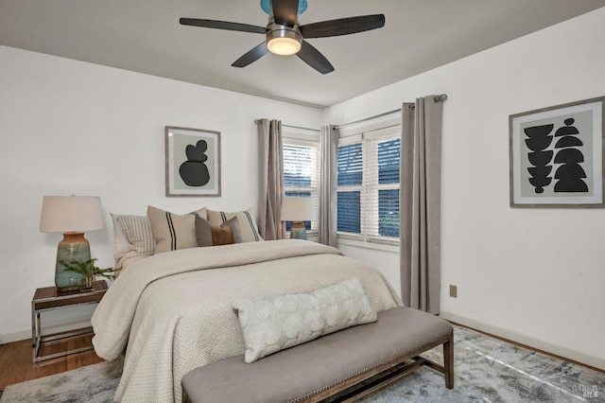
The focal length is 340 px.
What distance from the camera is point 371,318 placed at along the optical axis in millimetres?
1975

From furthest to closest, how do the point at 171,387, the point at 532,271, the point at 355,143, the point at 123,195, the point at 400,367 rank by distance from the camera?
1. the point at 355,143
2. the point at 123,195
3. the point at 532,271
4. the point at 400,367
5. the point at 171,387

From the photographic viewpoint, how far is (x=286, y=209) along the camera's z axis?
4.00 meters

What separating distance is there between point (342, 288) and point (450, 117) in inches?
85.0

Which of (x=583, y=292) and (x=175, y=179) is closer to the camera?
(x=583, y=292)

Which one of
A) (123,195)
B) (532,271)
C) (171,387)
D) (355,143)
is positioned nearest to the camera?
(171,387)

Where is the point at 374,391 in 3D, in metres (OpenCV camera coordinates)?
(0.40, 1.05, 1.88)

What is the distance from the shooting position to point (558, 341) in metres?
2.49

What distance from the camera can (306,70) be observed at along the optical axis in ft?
10.8

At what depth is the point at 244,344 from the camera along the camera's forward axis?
1.71m

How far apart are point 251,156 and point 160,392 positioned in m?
3.01

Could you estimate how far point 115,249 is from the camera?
2900mm

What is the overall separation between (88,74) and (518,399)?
4.11 m

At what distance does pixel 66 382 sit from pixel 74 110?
2234mm

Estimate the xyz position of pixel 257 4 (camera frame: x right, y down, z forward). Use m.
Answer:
(-0.29, -1.27, 2.18)

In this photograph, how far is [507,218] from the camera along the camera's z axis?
2812 mm

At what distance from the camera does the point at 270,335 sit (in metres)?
1.58

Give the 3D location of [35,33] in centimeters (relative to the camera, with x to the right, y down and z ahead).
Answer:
(-202, -127, 256)

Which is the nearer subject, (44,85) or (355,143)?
(44,85)

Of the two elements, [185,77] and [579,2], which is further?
[185,77]

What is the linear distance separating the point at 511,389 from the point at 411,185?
6.35 ft

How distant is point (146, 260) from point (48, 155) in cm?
143

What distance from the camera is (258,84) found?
3.72 metres
